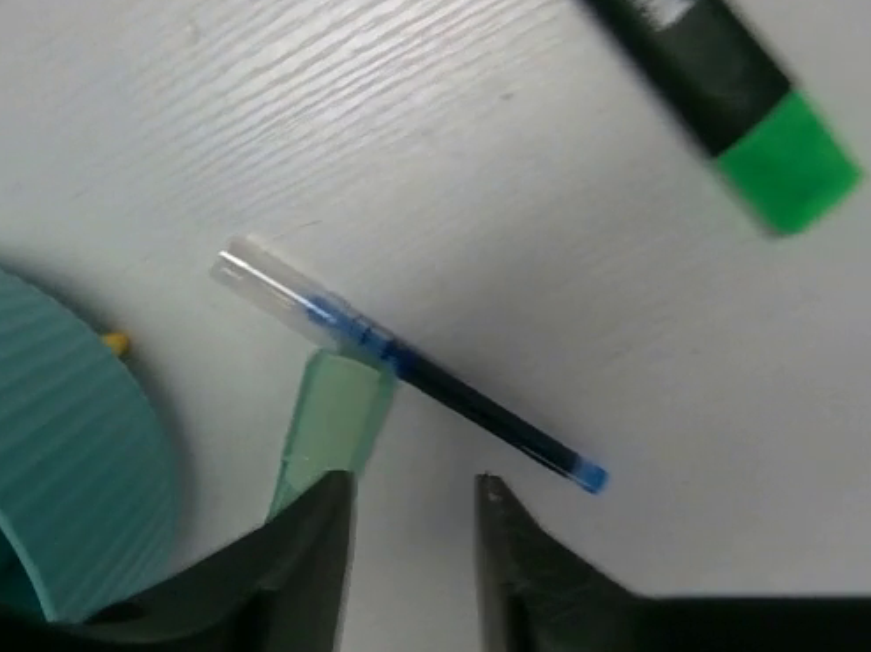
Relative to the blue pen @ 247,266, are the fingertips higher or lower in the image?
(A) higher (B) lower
B
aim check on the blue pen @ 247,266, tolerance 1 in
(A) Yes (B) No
B
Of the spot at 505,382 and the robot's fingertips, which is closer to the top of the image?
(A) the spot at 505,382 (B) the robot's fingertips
A
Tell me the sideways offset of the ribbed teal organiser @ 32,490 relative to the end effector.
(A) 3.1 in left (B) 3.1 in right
A
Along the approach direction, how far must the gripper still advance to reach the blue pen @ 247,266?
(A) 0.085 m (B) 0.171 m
A
